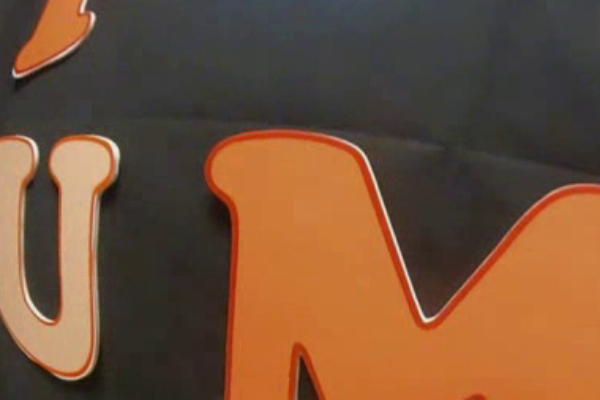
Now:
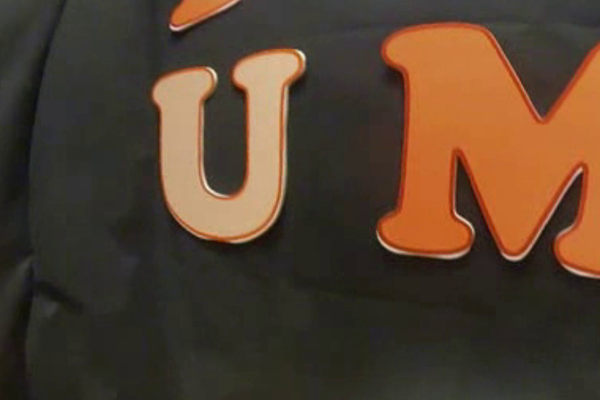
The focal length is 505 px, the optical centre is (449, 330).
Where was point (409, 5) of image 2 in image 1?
[266, 86]
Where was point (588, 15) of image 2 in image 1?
[535, 139]
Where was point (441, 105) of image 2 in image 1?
[280, 272]
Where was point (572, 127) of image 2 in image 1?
[472, 339]
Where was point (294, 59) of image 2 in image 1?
[107, 155]
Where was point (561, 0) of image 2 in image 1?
[499, 107]
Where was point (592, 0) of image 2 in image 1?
[549, 112]
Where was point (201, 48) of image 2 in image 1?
[34, 110]
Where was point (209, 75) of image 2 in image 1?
[31, 152]
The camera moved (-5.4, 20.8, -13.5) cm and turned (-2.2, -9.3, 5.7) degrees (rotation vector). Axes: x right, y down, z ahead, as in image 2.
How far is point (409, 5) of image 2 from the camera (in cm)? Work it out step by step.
Same point in image 1: (266, 86)
Lens distortion: too large to triangulate
Depth ≈ 43.8 cm
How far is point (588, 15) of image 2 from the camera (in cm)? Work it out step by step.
Same point in image 1: (535, 139)
Lens distortion: too large to triangulate
Depth ≈ 39.2 cm
